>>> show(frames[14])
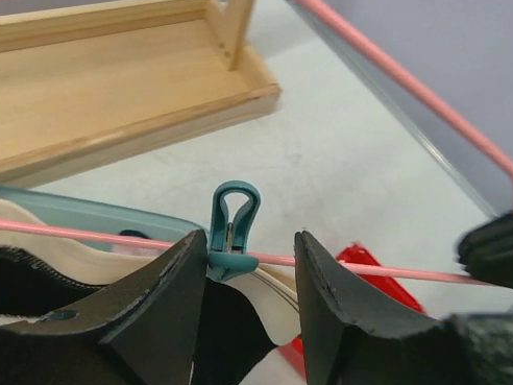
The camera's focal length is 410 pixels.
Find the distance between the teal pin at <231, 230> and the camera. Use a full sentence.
The distance from the camera to the teal pin at <231, 230> is 0.166 m.
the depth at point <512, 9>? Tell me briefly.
The picture puts point <512, 9> at a depth of 0.565 m.
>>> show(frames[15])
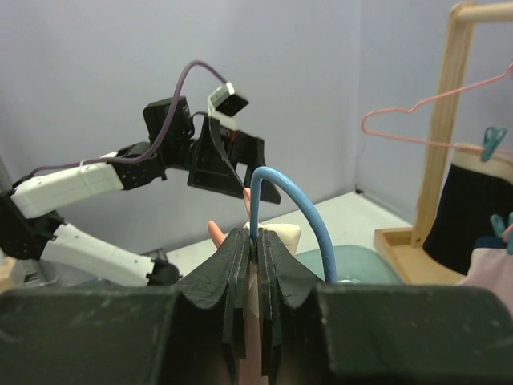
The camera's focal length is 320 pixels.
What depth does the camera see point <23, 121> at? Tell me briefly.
The depth of point <23, 121> is 0.673 m.
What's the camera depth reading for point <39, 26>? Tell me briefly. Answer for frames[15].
Point <39, 26> lies at roughly 0.625 m from the camera.
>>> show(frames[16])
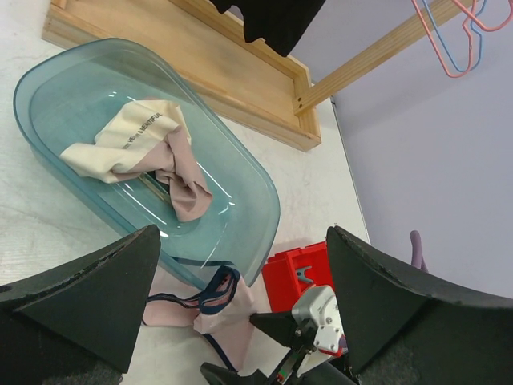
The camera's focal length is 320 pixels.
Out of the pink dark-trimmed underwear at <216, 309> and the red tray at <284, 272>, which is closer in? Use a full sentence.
Between the red tray at <284, 272> and the pink dark-trimmed underwear at <216, 309>, the nearer to the camera turns out to be the pink dark-trimmed underwear.
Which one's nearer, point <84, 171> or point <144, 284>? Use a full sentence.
Measured from the camera, the closer of point <84, 171> and point <144, 284> is point <144, 284>.
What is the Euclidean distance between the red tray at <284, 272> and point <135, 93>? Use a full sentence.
The vector from the red tray at <284, 272> to point <135, 93> has a length of 0.372 m.
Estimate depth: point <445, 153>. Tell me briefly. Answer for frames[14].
The z-distance from the camera to point <445, 153> is 0.729 m.
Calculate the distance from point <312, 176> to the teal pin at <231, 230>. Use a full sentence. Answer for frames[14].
The direct distance between point <312, 176> and the teal pin at <231, 230> works out to 0.455 m.
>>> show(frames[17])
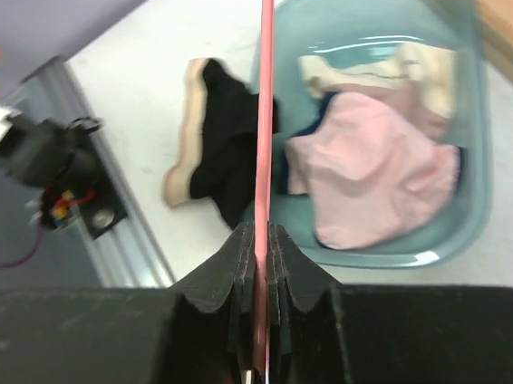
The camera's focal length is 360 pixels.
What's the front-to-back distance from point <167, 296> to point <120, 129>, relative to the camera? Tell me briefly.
Relative to point <167, 296>, point <120, 129> is further back by 0.545 m.
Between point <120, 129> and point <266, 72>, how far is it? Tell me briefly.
distance from point <266, 72> to point <120, 129> is roughly 0.510 m
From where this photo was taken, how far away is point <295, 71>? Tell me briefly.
The distance from the camera to point <295, 71> is 0.494 m.
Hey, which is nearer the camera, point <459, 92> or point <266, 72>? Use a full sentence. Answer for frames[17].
Of point <459, 92> and point <266, 72>, the shallower in depth is point <266, 72>.
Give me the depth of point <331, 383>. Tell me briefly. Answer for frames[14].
In camera coordinates, point <331, 383> has a depth of 0.071 m.
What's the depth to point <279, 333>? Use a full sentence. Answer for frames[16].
Relative to the camera, point <279, 333> sits at a depth of 0.401 m.
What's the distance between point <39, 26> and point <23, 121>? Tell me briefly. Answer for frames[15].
Going straight from point <39, 26> to point <23, 121> covers 0.198 m.
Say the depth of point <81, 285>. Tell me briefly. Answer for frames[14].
Point <81, 285> is at a depth of 0.184 m.
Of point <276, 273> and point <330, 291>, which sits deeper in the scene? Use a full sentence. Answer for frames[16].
As for point <276, 273> and point <330, 291>, the farther away is point <276, 273>.
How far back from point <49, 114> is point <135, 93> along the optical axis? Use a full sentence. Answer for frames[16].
The offset in depth of point <135, 93> relative to point <49, 114> is 0.094 m.
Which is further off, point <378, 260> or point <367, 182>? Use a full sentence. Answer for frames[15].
Of point <378, 260> and point <367, 182>, the one farther from the camera is point <367, 182>.
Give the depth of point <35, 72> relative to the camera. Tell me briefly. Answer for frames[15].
From the lens, point <35, 72> is about 0.651 m away.
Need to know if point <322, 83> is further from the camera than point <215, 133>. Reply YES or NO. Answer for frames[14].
YES
